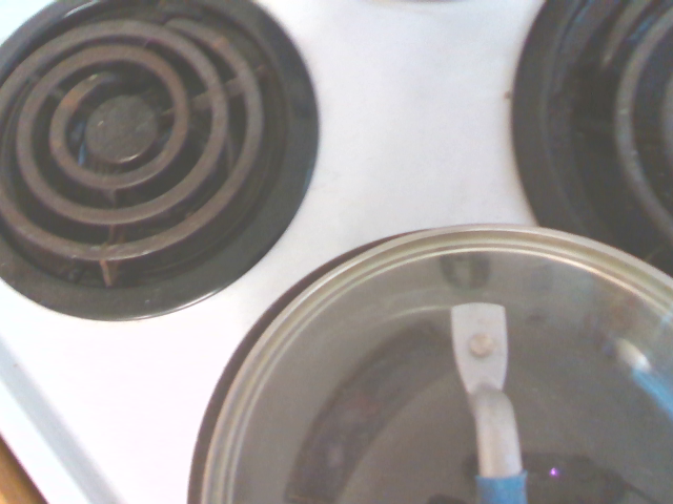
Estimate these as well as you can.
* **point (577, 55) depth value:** 303 millimetres
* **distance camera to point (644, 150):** 283 millimetres
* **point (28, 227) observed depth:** 295 millimetres
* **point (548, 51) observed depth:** 302 millimetres
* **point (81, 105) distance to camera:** 316 millimetres
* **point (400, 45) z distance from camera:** 317 millimetres
